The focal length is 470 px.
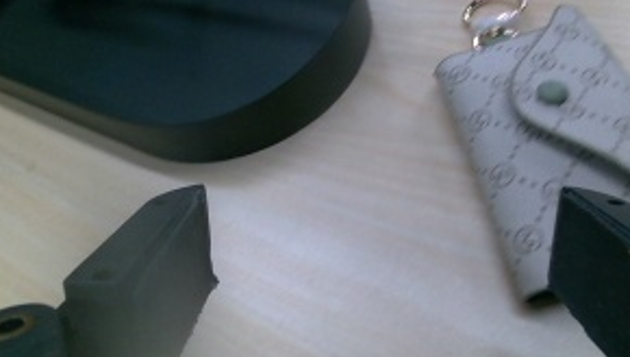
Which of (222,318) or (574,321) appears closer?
(574,321)

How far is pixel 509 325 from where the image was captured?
0.495ft

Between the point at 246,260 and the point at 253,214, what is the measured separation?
0.067 feet

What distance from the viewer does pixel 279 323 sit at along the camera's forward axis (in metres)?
0.17

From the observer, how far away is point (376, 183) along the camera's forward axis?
0.628ft

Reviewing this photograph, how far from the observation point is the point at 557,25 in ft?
0.58

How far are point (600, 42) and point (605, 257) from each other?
12.9cm

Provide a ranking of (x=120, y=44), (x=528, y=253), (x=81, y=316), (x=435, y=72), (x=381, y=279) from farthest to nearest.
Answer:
(x=120, y=44), (x=435, y=72), (x=381, y=279), (x=528, y=253), (x=81, y=316)

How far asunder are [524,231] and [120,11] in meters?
0.28

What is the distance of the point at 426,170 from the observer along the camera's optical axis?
0.19 m

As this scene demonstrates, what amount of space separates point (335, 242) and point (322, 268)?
0.037 ft

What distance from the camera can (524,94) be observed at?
0.534 ft

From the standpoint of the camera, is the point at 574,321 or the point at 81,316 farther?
the point at 574,321

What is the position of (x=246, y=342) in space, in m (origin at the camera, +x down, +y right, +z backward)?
(0.059, -0.024, -0.172)

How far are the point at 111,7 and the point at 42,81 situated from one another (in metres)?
0.07

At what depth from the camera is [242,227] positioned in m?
0.20

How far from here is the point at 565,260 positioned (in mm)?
90

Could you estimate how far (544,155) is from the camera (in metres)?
0.15

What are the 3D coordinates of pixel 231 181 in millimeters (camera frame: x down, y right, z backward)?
(2, -37, -212)

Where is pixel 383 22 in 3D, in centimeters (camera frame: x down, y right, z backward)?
(-7.9, 3.5, -24.0)

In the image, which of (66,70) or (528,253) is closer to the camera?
(528,253)

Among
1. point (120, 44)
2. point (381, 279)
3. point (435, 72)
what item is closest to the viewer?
point (381, 279)

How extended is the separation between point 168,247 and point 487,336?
116 millimetres
